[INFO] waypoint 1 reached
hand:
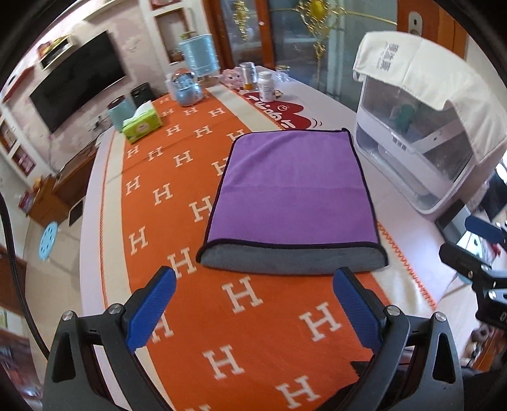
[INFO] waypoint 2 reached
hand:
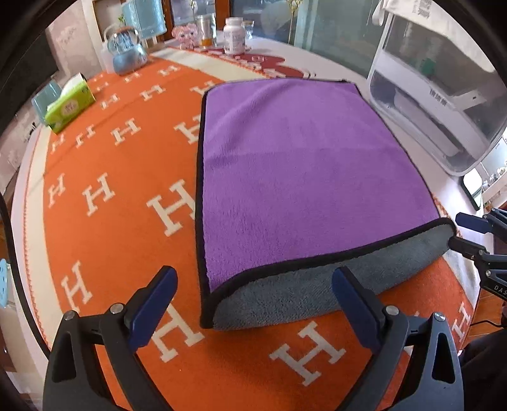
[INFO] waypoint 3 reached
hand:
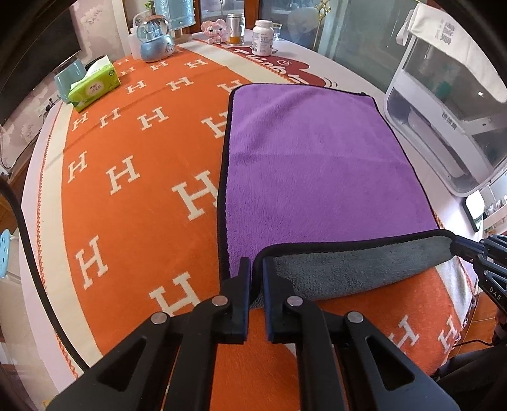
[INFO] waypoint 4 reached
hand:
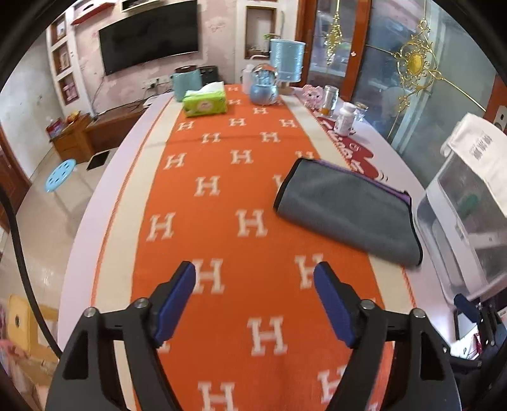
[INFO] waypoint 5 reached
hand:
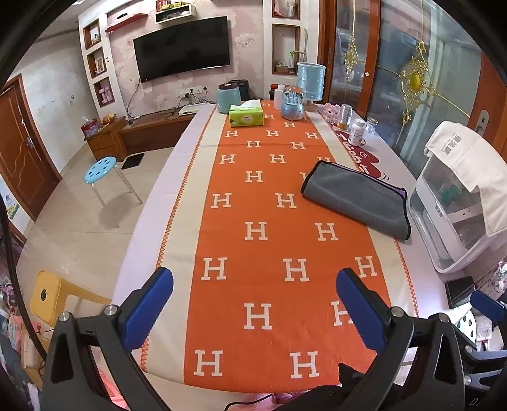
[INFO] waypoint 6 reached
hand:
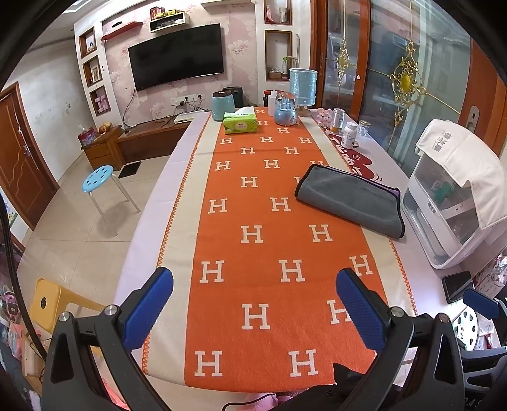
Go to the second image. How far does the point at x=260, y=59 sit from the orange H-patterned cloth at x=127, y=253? ~45.2 centimetres
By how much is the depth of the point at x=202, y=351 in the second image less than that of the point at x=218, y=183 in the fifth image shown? 38.5 centimetres
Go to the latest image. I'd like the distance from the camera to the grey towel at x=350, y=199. ~46.0 centimetres
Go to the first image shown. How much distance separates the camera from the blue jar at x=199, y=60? ~59.0 centimetres
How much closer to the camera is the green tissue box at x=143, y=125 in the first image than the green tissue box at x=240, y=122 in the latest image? 18.3 centimetres
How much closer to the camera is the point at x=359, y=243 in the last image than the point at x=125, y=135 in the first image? 13.1 centimetres
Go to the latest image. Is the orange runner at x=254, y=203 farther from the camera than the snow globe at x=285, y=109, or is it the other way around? The snow globe
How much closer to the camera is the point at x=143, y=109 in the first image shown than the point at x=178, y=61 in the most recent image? 103.2 centimetres
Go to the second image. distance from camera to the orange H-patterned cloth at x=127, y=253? ~15.2 centimetres
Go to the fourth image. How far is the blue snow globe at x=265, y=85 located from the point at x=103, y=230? ~63.2 centimetres
